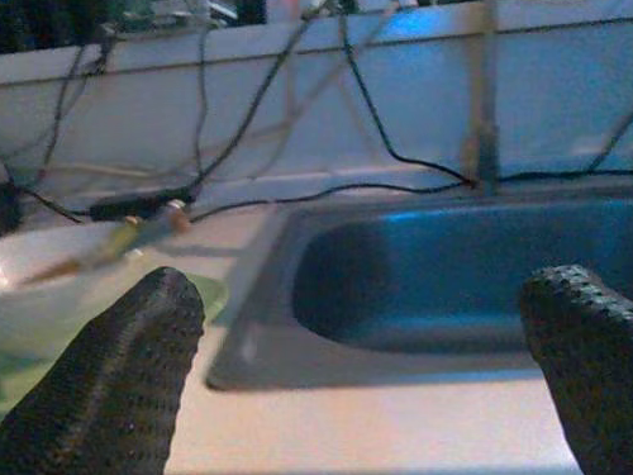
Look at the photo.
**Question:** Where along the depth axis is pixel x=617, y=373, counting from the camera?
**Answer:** about 7.1 centimetres

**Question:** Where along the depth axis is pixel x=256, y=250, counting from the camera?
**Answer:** about 53.7 centimetres

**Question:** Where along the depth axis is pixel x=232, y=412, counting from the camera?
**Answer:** about 26.6 centimetres

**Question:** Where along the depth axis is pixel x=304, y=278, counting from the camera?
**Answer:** about 49.3 centimetres

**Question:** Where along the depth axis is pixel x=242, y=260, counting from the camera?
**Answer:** about 51.0 centimetres

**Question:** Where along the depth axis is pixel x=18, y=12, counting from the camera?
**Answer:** about 73.2 centimetres

